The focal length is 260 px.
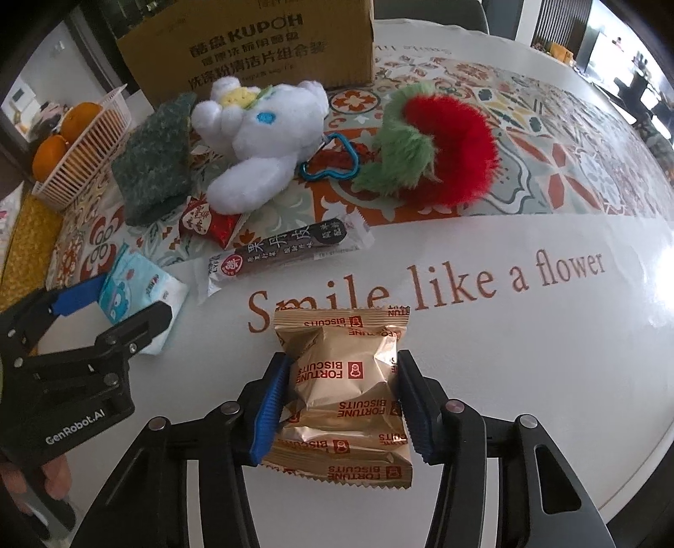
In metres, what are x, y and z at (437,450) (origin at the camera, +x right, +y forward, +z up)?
(0.027, 0.060, -0.046)

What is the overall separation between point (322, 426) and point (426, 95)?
174mm

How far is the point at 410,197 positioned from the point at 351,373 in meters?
0.110

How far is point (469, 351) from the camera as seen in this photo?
125 mm

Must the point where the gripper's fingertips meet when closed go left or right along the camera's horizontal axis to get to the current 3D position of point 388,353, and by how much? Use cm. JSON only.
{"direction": "right", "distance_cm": 1.8}

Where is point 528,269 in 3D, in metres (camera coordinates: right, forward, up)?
(0.121, 0.136, 0.014)

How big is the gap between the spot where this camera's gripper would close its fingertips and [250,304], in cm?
6.3

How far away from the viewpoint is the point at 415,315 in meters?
0.134

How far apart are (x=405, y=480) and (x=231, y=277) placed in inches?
5.02

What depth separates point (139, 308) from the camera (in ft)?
0.382

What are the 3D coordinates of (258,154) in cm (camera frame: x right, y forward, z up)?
(-4.8, 13.2, 8.0)

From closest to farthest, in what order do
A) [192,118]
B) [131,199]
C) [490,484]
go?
[490,484] < [192,118] < [131,199]

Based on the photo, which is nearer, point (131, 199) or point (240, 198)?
point (240, 198)

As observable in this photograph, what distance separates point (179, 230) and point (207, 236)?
2.8 cm

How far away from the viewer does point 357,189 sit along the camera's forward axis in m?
0.163

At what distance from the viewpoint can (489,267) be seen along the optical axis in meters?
0.139

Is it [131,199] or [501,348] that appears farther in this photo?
[131,199]

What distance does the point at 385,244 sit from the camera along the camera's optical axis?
5.85 inches

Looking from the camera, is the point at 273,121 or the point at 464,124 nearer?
the point at 464,124

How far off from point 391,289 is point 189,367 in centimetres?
12.9

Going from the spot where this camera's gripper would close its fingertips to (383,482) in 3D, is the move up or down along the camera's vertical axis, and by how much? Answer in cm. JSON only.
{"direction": "down", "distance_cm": 3.0}

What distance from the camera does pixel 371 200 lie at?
159 millimetres

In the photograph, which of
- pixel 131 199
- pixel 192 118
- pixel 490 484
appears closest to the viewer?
pixel 490 484

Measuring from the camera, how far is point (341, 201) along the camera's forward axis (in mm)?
161

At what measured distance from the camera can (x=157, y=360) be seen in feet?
0.452

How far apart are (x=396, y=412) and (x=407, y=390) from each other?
0.43 inches

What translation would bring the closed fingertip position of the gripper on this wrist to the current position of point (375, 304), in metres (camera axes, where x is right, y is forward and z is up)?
(0.018, 0.008, 0.029)
